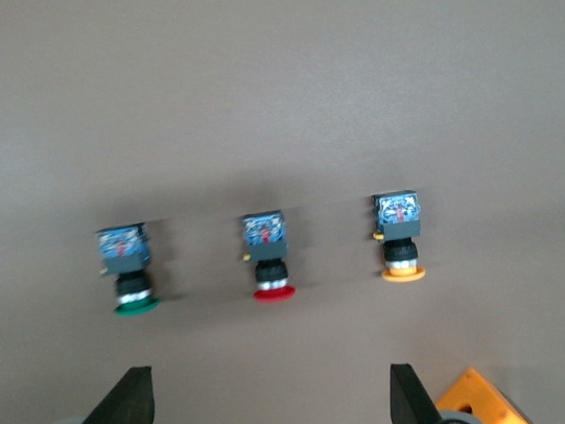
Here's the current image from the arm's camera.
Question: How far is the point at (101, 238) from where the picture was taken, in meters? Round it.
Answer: 0.35

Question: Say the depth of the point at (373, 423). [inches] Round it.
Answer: 16

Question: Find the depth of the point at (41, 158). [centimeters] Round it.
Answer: 36

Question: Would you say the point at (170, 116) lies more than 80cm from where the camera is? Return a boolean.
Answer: False

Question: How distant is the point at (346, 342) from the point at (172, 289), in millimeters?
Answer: 174

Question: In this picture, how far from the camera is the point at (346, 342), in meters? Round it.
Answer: 0.39

